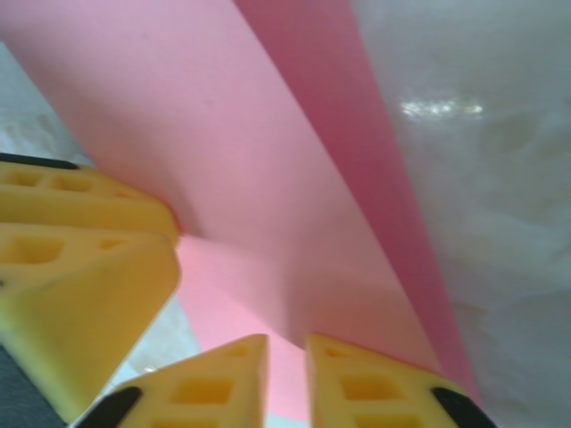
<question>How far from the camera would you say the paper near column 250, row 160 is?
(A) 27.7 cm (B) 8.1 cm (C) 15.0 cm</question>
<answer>B</answer>
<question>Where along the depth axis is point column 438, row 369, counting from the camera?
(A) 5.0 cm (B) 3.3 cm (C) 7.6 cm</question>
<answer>C</answer>
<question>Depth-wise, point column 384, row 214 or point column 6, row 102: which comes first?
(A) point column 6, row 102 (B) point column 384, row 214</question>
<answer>B</answer>
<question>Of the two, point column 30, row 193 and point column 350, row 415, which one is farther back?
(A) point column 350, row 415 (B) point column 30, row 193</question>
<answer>B</answer>
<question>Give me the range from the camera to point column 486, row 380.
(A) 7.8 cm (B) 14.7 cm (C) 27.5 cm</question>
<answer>A</answer>
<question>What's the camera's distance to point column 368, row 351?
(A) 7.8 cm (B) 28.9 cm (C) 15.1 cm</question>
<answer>A</answer>
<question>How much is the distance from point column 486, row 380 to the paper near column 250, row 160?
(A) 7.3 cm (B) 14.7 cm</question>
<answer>A</answer>
